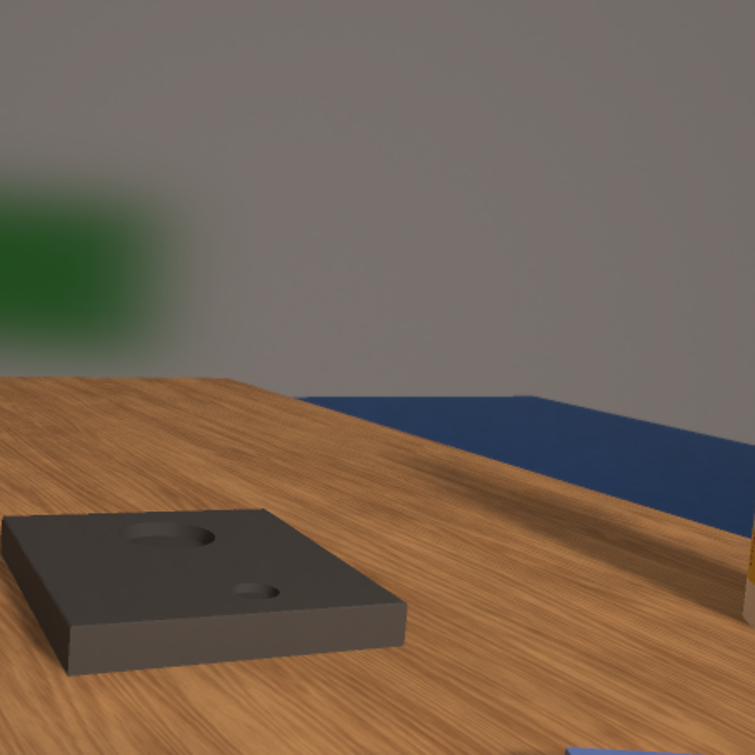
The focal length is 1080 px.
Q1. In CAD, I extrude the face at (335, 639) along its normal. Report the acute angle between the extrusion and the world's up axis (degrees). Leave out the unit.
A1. 90

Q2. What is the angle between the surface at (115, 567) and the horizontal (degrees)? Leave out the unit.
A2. 0

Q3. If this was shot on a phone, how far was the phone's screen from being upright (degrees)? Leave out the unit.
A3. 6

